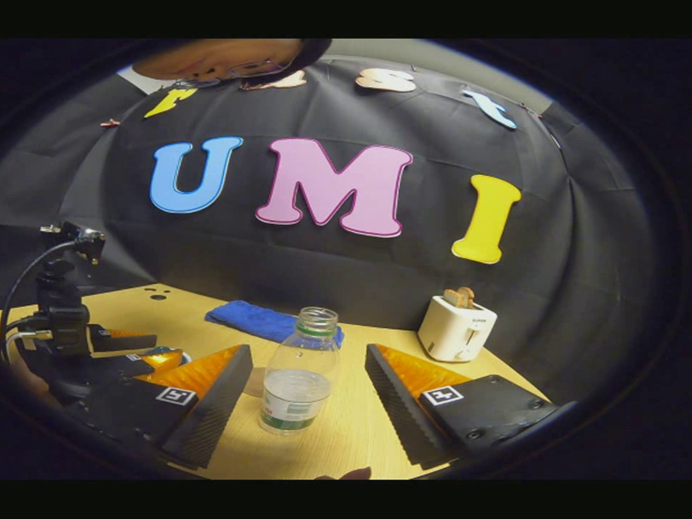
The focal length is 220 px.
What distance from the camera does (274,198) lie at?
0.528 meters

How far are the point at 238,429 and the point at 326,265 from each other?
48.9 centimetres

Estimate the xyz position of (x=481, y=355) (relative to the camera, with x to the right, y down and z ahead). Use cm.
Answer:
(47.3, 33.4, 53.1)

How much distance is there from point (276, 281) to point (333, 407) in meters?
0.430

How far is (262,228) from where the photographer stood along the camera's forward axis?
21.83 inches

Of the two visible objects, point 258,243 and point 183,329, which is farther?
point 258,243

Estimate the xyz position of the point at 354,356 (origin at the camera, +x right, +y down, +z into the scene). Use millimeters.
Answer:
(28, 258, 472)

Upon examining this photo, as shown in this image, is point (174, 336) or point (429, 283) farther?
point (429, 283)

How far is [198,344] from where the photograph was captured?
1.181 ft

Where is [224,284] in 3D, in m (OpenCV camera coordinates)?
(-0.378, 0.084, 0.607)

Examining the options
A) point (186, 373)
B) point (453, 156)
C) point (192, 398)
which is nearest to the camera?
point (192, 398)

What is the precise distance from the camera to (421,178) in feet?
1.705

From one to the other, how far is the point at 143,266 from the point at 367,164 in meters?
0.816

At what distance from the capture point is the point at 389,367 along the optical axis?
0.350ft

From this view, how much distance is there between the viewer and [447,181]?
517mm

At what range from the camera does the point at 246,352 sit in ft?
0.392

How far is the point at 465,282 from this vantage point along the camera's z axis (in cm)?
60.8

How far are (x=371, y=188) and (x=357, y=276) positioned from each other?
0.270 m

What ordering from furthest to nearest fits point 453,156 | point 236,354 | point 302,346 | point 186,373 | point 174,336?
point 453,156
point 174,336
point 302,346
point 236,354
point 186,373

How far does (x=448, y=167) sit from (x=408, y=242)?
287mm

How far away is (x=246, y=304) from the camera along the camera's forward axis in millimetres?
605

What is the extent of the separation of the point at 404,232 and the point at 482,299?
1.309 ft

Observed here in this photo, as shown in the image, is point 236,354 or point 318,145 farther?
point 318,145
